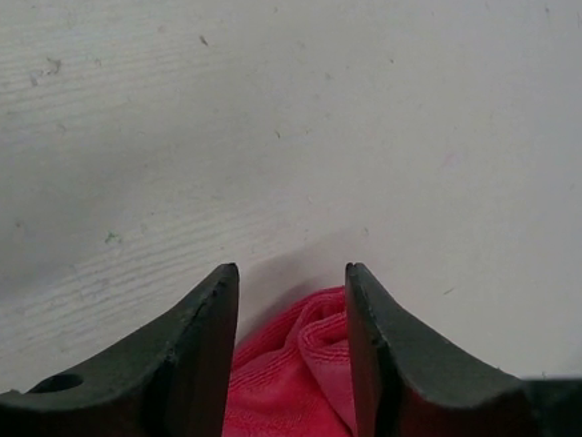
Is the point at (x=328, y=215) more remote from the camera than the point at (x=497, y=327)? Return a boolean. false
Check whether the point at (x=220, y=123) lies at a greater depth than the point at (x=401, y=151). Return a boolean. false
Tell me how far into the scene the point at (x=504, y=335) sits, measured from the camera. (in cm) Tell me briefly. The camera sees the point at (x=504, y=335) at a depth of 36.2 centimetres.
